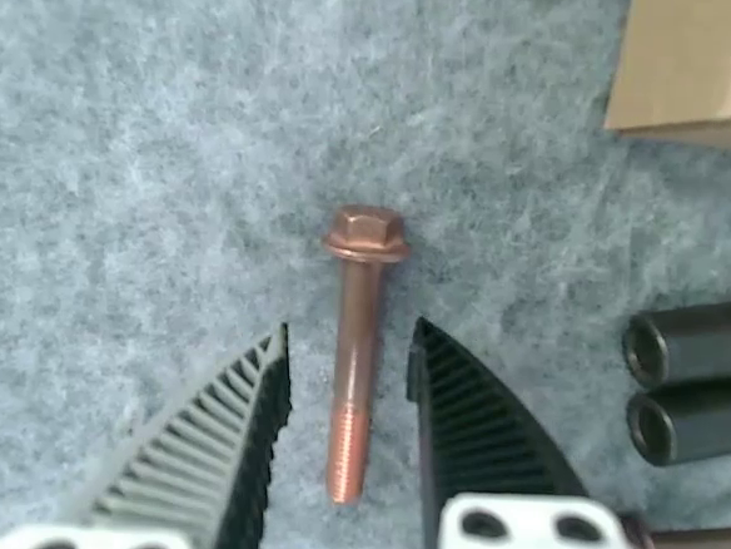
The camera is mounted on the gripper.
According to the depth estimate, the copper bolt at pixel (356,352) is thirteen centimetres from the camera.
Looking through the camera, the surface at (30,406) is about thirteen centimetres away.
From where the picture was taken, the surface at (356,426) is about thirteen centimetres away.
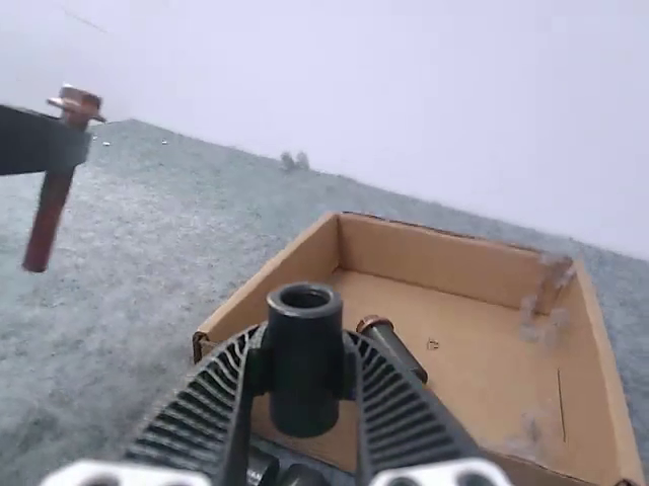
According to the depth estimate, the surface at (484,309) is thirty-two centimetres from the camera.
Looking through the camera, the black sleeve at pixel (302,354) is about eleven centimetres away.
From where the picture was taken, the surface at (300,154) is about fifty-five centimetres away.
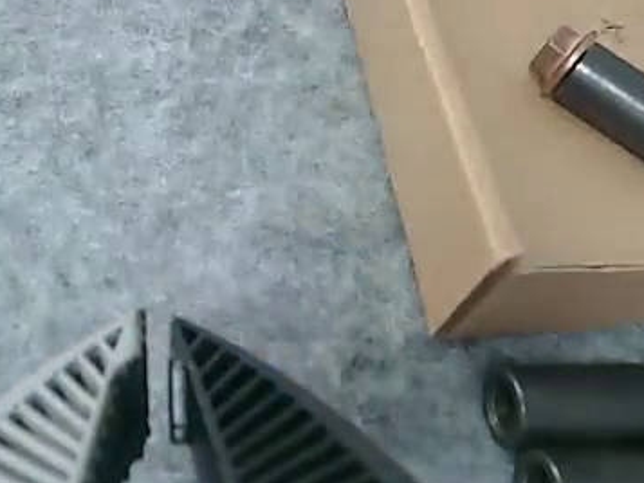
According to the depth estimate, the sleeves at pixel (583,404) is nineteen centimetres from the camera.
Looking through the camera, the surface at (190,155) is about twenty-two centimetres away.
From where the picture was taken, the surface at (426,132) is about twenty centimetres away.
